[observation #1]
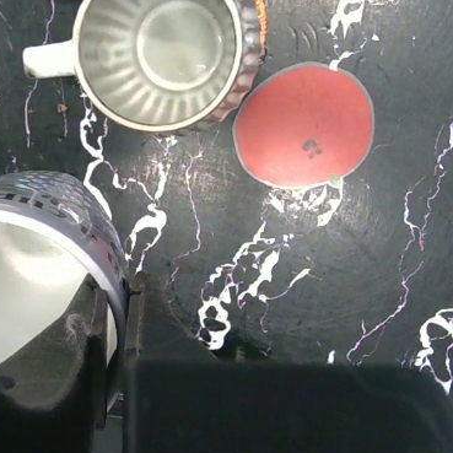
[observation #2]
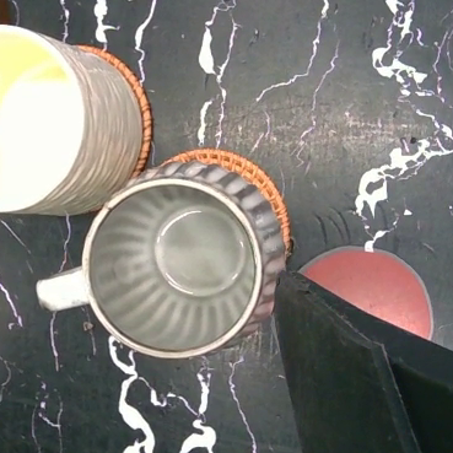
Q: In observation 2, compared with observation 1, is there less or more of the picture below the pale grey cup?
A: less
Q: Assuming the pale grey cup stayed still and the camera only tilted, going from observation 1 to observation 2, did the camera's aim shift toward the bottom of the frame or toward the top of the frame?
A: toward the top of the frame
